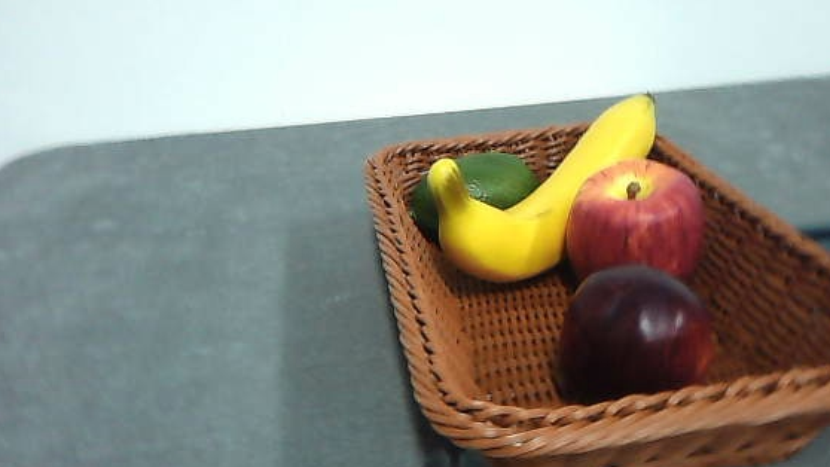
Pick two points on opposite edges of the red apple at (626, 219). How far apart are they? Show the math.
Physical size ~ 6.6 cm
Opposite edges: (570, 219), (705, 219)
Size in pixels = 705 - 570 = 135 px
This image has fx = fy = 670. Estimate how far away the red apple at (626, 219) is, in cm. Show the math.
Distance = focal length * physical size / size in pixels = 670 * 6.6 / 135 = 32.8 cm
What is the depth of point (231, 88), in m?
0.656
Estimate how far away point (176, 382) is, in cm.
33.6
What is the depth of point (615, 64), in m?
0.722
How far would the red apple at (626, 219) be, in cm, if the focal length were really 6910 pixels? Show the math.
Distance = focal length * physical size / size in pixels = 6910 * 6.6 / 135 = 337.8 cm
